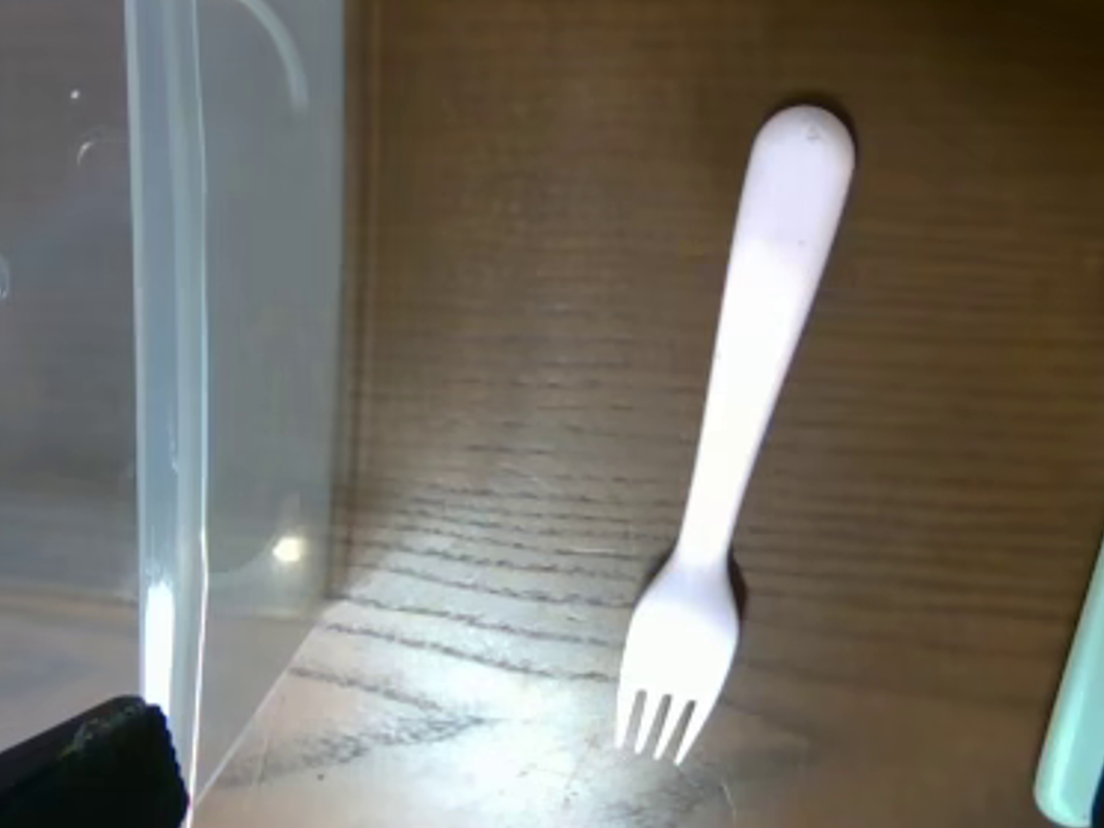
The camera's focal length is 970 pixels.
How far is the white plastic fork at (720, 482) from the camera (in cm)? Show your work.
Real span ≈ 15.7 cm
Edge pixels: (653, 754), (814, 109)
Apparent span = √((814 − 653)² + (754 − 109)²) = 665 px
Distance = focal length × real span ÷ apparent span = 970 × 15.7 ÷ 665 = 22.9 cm
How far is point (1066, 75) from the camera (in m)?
0.20
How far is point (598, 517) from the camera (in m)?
0.23
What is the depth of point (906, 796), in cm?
24.1
